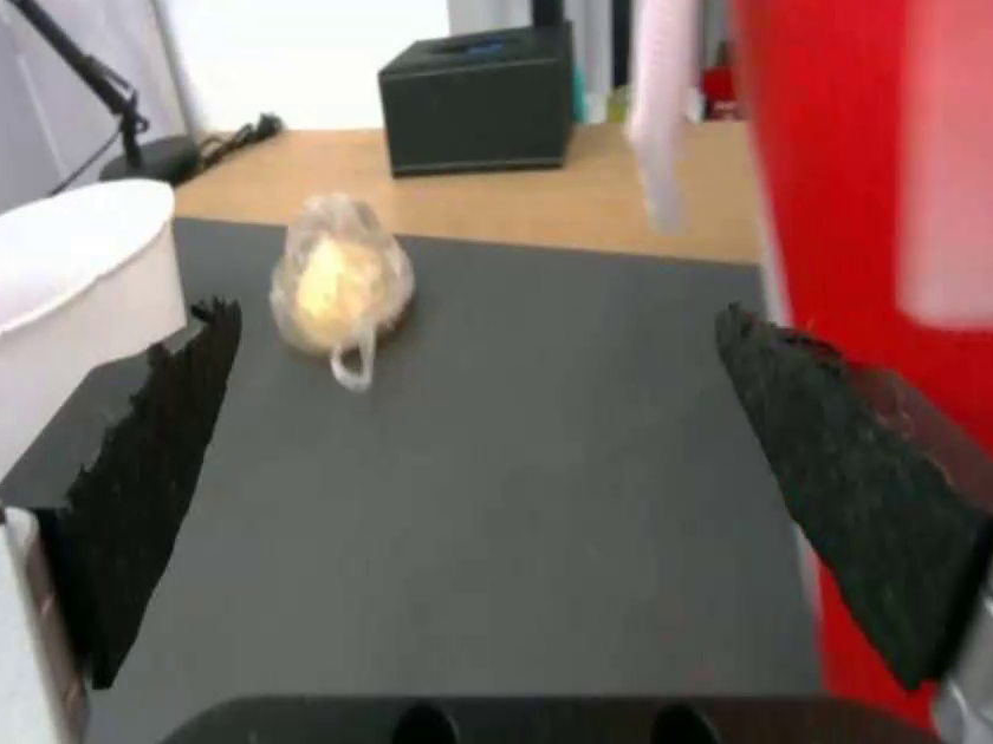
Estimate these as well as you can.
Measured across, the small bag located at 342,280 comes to 105 millimeters.
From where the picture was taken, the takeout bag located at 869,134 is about 117 millimeters away.
